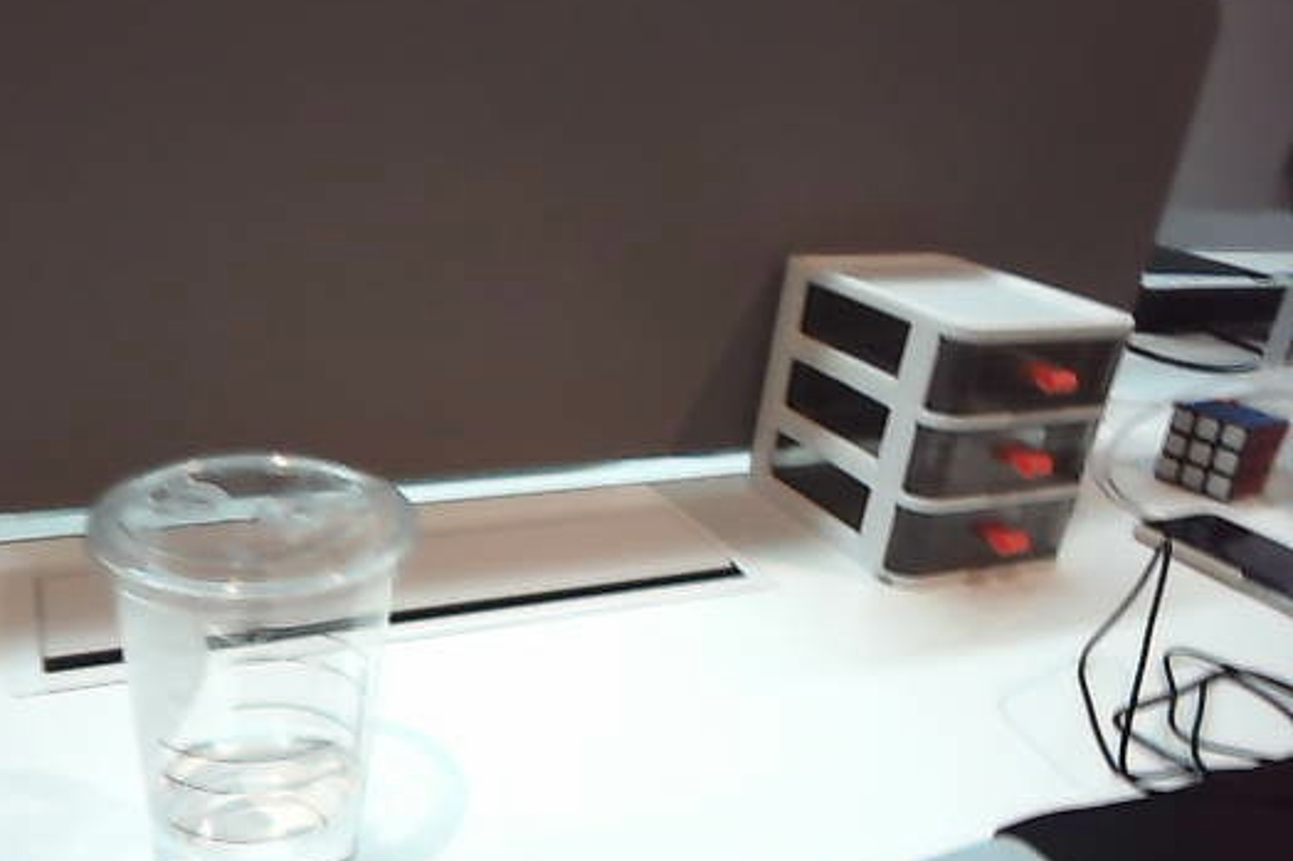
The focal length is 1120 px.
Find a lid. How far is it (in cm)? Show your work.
Position in the image: (252, 519)
Opposite edges: (90, 525), (413, 525)
Apparent size = 413 − 90 = 323 px
Physical size ≈ 9.2 cm
Depth = focal length × physical size ÷ apparent size = 1120 × 9.2 ÷ 323 = 31.9 cm
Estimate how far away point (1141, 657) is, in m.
0.593
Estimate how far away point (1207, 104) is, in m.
1.130
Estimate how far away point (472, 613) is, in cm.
57.9
